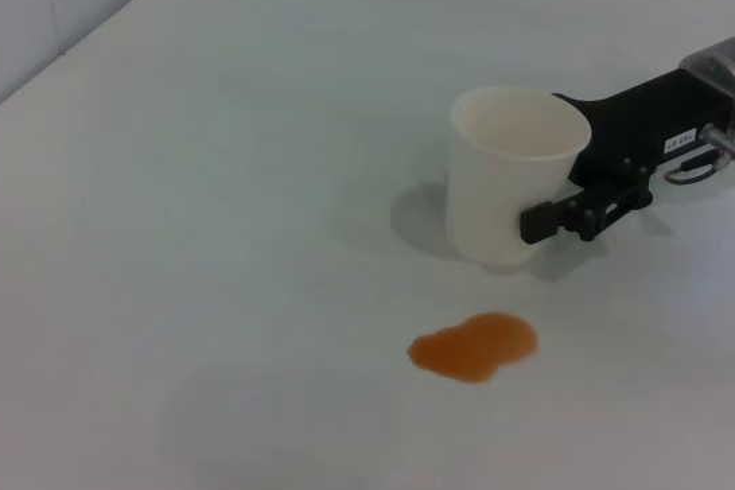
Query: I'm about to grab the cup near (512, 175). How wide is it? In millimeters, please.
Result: About 63 millimeters
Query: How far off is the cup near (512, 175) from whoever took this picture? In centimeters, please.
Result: About 42.3 centimeters
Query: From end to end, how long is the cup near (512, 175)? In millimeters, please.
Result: About 101 millimeters
